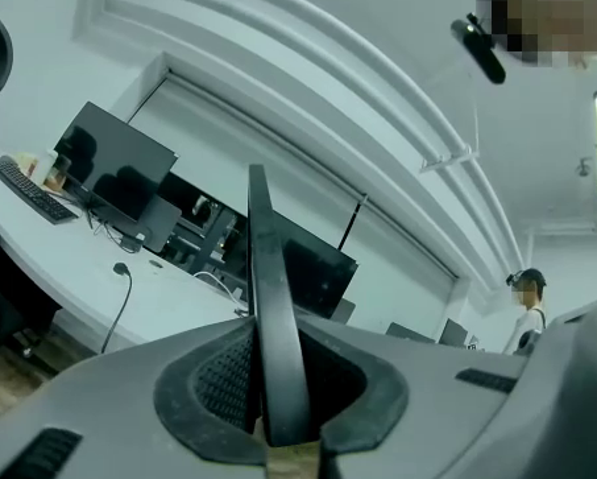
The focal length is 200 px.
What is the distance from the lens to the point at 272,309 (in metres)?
0.090

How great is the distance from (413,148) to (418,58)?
29.68 inches

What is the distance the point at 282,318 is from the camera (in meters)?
0.088

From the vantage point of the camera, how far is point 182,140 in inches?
40.66

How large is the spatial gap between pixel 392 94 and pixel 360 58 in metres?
0.315

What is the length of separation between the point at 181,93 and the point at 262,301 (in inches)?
61.22

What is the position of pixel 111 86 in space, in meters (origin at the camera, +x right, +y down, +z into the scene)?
(-1.066, -0.884, 0.644)

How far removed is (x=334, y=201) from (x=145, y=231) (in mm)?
1235

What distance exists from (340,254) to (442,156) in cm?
94.5

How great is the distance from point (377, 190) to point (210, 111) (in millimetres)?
1303

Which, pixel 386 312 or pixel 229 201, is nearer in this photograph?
pixel 229 201

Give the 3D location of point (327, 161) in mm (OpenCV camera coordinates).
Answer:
(212, -540, 1330)

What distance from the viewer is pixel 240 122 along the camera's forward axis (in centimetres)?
116.6

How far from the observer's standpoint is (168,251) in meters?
1.107

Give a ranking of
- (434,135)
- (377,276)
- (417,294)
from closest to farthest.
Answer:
1. (434,135)
2. (377,276)
3. (417,294)

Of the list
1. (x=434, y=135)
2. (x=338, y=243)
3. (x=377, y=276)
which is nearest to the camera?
(x=434, y=135)

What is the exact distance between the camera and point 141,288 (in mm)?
480

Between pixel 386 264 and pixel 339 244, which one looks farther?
pixel 386 264

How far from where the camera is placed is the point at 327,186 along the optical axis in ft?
4.741

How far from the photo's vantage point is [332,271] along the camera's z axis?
0.995 metres

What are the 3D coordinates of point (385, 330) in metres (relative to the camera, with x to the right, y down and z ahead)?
(0.817, 0.847, 1.753)

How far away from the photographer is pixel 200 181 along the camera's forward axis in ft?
3.622

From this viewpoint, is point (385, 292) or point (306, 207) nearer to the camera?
point (306, 207)
